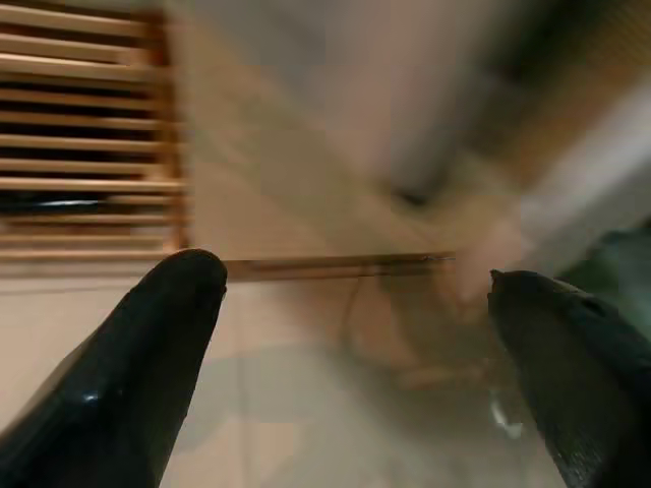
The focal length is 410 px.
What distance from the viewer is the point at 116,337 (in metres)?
0.062

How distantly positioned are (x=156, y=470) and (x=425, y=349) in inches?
33.64

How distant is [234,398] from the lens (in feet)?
2.376

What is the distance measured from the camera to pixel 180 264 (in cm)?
8.7

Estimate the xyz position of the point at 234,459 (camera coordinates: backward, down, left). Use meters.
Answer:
(-0.659, 0.351, 0.145)

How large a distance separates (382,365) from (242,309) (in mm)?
304

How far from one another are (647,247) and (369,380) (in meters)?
0.585

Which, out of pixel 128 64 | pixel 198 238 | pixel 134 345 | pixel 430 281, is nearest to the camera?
pixel 134 345

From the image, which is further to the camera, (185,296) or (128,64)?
(128,64)

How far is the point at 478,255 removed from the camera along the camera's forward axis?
0.859 metres

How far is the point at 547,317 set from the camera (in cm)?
7.7

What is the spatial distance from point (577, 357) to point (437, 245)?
829mm

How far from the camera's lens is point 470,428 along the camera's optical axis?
829 mm

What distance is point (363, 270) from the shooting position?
0.925 metres

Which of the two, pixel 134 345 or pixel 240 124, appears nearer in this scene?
pixel 134 345

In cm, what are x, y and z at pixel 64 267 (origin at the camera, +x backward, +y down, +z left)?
(-80.1, 5.4, 50.7)

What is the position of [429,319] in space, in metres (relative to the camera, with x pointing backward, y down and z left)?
(-0.902, 0.174, -0.228)

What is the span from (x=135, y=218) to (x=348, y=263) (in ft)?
1.409

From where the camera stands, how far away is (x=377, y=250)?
0.859 metres

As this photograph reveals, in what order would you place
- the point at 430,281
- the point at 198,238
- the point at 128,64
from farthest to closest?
the point at 430,281
the point at 198,238
the point at 128,64

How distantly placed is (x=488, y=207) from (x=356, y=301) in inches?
12.82

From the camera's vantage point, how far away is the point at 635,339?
66 millimetres

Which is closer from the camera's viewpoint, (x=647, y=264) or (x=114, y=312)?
(x=114, y=312)
